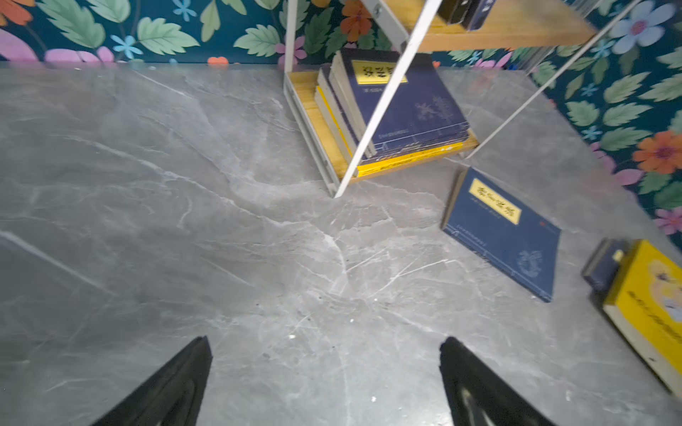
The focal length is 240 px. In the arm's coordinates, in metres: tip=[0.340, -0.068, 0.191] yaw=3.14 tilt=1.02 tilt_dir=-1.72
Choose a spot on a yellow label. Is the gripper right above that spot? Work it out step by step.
Yellow label: pixel (493, 200)
Where the gripper would land: (285, 362)
Gap right in the picture ≈ 0.332 m
Gap up in the picture ≈ 0.219 m
Picture right, in the arm's axes = (cos(yaw), sin(yaw)) = (cos(3.14), sin(3.14)) = (-1.000, 0.002)
Picture up, in the arm's axes = (-sin(yaw), cos(yaw)) = (-0.002, -1.000)
Move = gap right × picture right + gap up × picture up = 0.332 × (-1.000, 0.002) + 0.219 × (-0.002, -1.000) = (-0.332, -0.218) m
New position = tip + move = (0.340, -0.068) + (-0.332, -0.218) = (0.008, -0.286) m
Length of the move = √((-0.332)² + (-0.218)²) = 0.397 m
Lined up (within 0.02 m)? 0.397 ≥ 0.02, so no
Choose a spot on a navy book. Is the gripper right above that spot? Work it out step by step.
Navy book: pixel (422, 119)
Where the gripper would land: (285, 362)
Gap right in the picture ≈ 0.160 m
Gap up in the picture ≈ 0.270 m
Picture right, in the arm's axes = (cos(yaw), sin(yaw)) = (cos(3.14), sin(3.14)) = (-1.000, 0.002)
Picture up, in the arm's axes = (-sin(yaw), cos(yaw)) = (-0.002, -1.000)
Move = gap right × picture right + gap up × picture up = 0.160 × (-1.000, 0.002) + 0.270 × (-0.002, -1.000) = (-0.161, -0.270) m
New position = tip + move = (0.340, -0.068) + (-0.161, -0.270) = (0.179, -0.338) m
Length of the move = √((-0.161)² + (-0.270)²) = 0.314 m
Lined up (within 0.02 m)? 0.314 ≥ 0.02, so no
